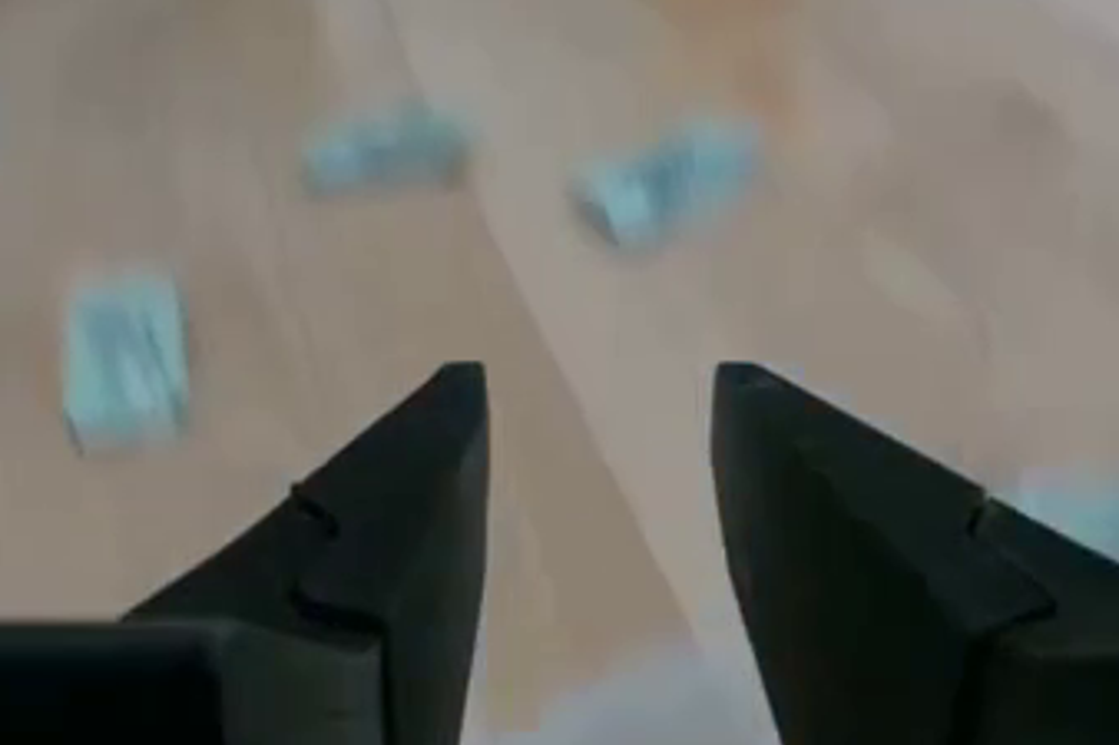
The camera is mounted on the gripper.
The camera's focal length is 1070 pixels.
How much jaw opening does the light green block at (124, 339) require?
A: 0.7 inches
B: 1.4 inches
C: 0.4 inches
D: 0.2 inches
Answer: B
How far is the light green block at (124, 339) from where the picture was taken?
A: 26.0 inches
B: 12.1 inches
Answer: B
